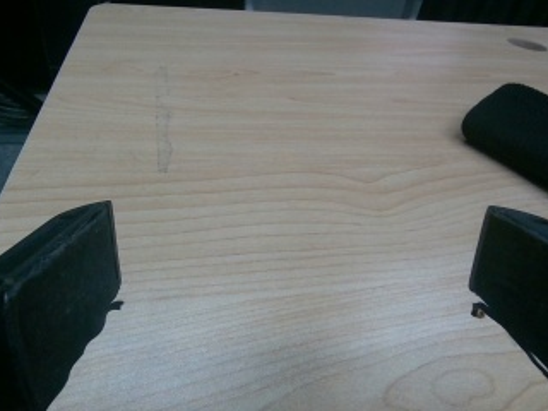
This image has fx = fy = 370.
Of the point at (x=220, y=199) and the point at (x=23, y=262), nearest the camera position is the point at (x=23, y=262).
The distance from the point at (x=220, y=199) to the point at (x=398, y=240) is 96 millimeters.
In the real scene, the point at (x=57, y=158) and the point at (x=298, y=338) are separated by 170 millimeters, point to point.
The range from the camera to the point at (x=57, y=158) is 210 millimeters.
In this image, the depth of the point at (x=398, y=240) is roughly 193 millimeters.
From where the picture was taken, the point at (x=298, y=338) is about 146 millimeters away.
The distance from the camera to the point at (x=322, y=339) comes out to 146 millimeters.
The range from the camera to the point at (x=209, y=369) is 133 millimeters.
